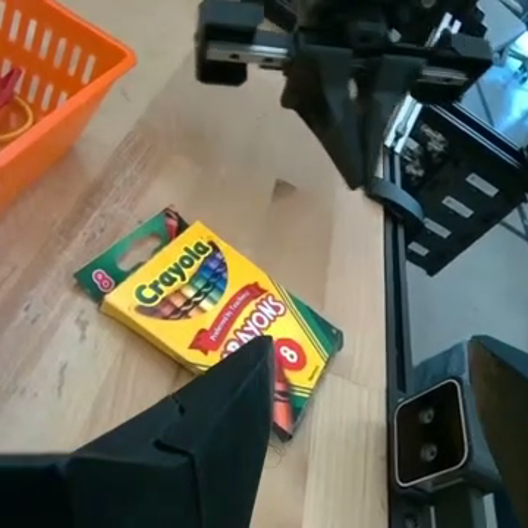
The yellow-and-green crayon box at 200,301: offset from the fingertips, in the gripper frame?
Move the gripper 6.9 cm left, 3.4 cm down and 10.6 cm forward.
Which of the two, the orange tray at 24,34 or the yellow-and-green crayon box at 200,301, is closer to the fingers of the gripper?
The yellow-and-green crayon box sits closer.
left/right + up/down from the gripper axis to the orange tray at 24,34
To center the orange tray at 24,34 on the tool axis, the gripper moves 15.5 cm left and 8.4 cm up.
